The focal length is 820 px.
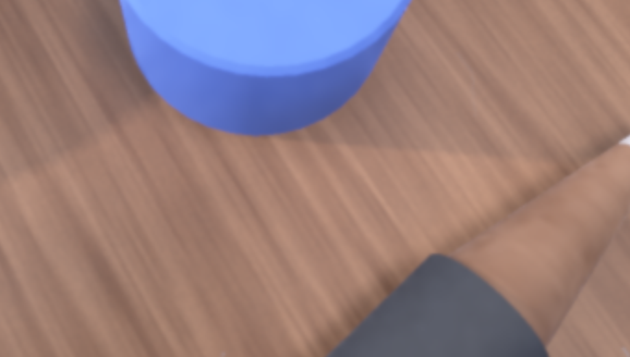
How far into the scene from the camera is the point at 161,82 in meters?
0.11

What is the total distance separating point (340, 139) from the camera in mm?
118

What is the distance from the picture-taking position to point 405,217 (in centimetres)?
11.7

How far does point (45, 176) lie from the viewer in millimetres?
111

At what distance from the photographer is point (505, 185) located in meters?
0.12
